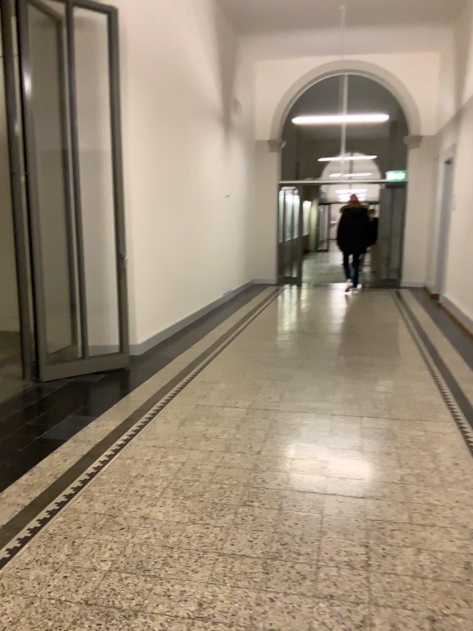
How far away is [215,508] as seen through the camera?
2714 mm

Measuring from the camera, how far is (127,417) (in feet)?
12.9

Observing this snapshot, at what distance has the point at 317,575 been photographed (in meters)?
2.20

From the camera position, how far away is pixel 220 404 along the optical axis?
4239 mm

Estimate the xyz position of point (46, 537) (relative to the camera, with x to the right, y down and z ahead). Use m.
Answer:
(-0.82, 0.96, 2.46)

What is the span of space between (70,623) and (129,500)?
2.83ft

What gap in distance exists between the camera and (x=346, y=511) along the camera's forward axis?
2680mm

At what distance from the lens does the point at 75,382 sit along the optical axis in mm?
4757

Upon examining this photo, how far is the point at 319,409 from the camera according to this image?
4.10m

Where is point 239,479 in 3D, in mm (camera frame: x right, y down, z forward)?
(15, 869, 3022)

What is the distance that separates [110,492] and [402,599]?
1.48m

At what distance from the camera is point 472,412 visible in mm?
4042

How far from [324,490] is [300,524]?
37 centimetres

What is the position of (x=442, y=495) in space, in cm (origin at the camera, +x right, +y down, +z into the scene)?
(103, 90, 283)

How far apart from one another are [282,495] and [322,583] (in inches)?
27.8

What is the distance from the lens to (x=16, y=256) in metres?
4.63

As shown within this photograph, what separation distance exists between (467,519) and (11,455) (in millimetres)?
2454
